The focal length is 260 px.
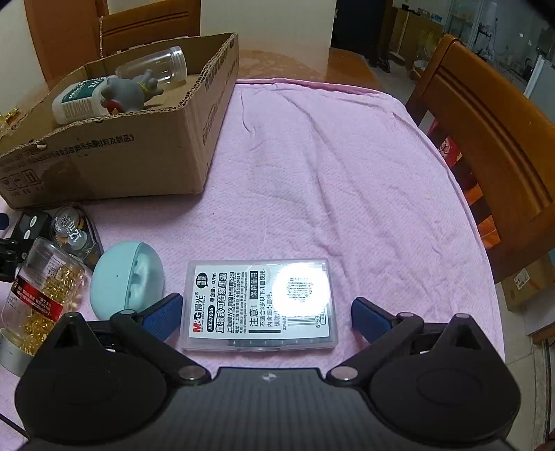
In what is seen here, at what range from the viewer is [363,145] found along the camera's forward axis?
0.760ft

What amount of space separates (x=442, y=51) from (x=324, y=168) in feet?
1.241

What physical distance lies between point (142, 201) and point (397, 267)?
0.199m

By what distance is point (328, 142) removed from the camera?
0.231 m

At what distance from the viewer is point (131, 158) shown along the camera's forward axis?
15.1 centimetres

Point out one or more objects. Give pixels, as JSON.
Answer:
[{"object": "clear rectangular case", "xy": [260, 305]}]

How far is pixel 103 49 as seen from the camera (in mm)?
558

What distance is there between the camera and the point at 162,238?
173 mm

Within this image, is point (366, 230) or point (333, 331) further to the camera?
point (366, 230)

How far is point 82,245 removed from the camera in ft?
0.511

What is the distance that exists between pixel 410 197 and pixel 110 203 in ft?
0.845

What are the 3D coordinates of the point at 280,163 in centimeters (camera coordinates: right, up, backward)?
(0.9, 6.4, -21.5)

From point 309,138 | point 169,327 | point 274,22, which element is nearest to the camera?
point 169,327

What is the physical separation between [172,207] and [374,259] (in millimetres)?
152

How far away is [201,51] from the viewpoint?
281 mm

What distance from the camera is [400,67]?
254.8cm

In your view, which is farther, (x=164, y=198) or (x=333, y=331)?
(x=164, y=198)

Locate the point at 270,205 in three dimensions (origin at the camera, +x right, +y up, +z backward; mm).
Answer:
(0, 24, -190)
